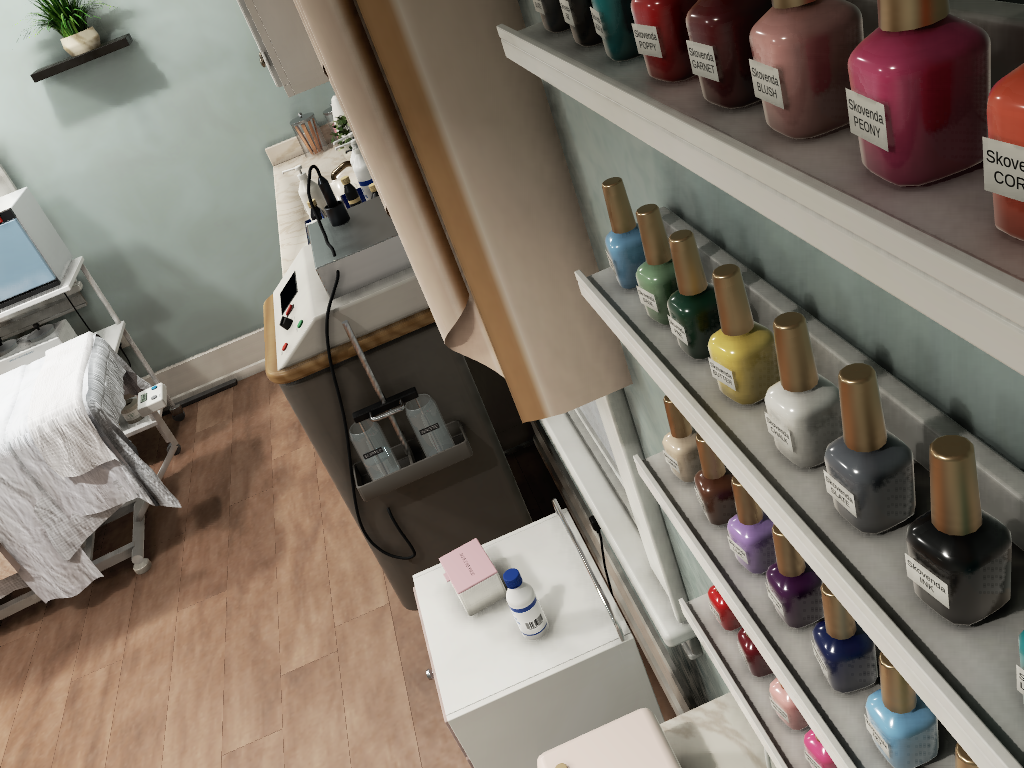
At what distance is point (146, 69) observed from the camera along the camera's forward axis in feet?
12.300

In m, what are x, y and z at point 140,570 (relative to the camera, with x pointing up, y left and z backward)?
(-0.699, 1.391, -3.356)

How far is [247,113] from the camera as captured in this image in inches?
154.64

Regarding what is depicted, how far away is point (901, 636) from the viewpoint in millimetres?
350

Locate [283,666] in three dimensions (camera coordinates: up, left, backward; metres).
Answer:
(-0.862, 0.697, -2.735)

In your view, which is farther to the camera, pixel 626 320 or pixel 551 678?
pixel 551 678

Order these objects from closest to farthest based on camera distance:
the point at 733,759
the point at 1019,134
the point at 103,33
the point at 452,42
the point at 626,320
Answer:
the point at 1019,134 → the point at 626,320 → the point at 452,42 → the point at 733,759 → the point at 103,33

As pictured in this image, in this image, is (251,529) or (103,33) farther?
(103,33)

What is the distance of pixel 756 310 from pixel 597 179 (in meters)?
0.353

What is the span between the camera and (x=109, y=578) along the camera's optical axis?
3.416 metres

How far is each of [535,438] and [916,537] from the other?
2852 millimetres

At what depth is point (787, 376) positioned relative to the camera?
0.433m

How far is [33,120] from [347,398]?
96.92 inches

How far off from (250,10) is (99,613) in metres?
2.180

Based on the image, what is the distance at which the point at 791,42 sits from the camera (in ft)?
0.954

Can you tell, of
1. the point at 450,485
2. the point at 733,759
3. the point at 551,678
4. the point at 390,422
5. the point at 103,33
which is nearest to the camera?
the point at 733,759

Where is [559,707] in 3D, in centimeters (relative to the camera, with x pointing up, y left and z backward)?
(-53.6, -7.9, -148.4)

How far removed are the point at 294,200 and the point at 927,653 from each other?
3422mm

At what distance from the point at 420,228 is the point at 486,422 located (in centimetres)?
138.9

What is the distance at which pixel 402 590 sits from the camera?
8.416ft

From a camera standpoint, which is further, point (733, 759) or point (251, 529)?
point (251, 529)

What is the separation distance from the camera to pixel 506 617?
157.4 cm

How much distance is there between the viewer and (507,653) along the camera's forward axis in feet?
4.945
